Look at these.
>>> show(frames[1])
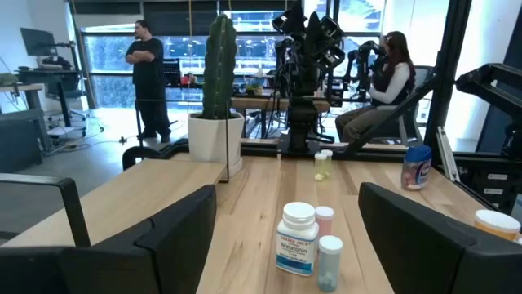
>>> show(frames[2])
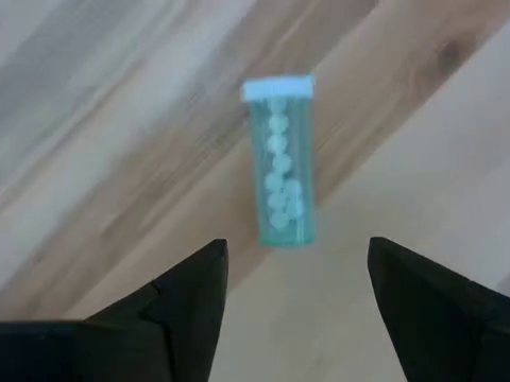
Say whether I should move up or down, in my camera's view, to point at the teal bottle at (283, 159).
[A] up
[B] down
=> A
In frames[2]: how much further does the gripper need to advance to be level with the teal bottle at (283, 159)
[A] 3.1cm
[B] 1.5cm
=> A
